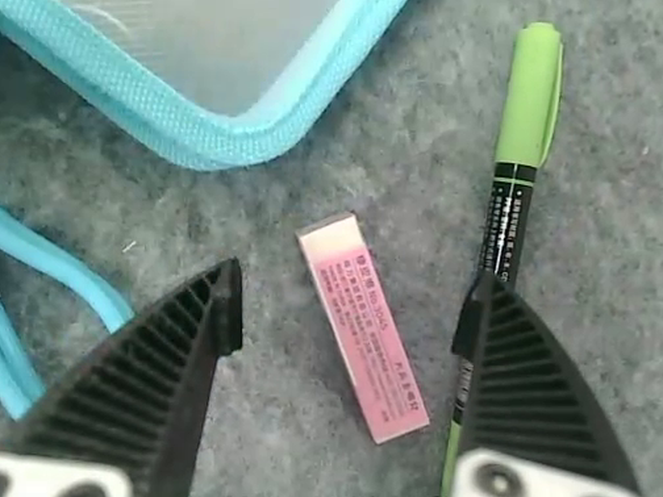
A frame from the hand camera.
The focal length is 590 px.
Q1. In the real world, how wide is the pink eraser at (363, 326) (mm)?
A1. 17 mm

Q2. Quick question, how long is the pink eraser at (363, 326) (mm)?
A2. 60 mm

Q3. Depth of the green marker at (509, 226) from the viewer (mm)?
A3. 173 mm

